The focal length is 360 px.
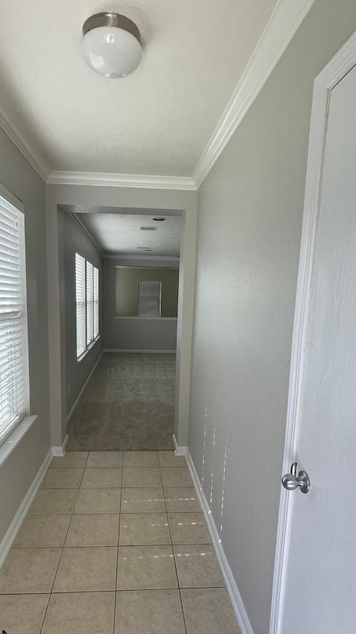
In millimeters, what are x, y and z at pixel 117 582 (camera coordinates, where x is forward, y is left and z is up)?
(1689, 311, -1368)

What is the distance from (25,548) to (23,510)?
1.06 ft

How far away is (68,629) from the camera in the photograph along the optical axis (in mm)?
1413

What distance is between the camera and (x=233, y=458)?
1758 mm

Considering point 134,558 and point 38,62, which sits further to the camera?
point 134,558

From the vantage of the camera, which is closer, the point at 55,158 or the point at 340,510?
the point at 340,510

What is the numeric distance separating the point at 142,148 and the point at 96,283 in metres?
4.96

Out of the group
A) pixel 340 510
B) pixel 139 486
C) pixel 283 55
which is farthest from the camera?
pixel 139 486

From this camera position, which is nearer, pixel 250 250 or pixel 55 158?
pixel 250 250

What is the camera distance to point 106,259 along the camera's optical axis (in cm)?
855

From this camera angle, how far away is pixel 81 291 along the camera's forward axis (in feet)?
16.9

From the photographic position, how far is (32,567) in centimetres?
175

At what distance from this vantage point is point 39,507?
7.52 ft

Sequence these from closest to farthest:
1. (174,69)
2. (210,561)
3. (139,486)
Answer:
(174,69), (210,561), (139,486)

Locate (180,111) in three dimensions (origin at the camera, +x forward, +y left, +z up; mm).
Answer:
(1956, -7, 1048)

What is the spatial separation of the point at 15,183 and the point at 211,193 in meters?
1.26

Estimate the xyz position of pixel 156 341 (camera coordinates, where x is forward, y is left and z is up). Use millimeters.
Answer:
(8970, 572, -650)

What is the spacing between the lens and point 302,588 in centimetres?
99

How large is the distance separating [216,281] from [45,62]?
1.35 m

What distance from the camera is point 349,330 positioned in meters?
0.86

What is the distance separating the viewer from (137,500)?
2441 mm

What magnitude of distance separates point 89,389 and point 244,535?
4.19 m

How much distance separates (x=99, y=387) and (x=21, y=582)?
392 cm
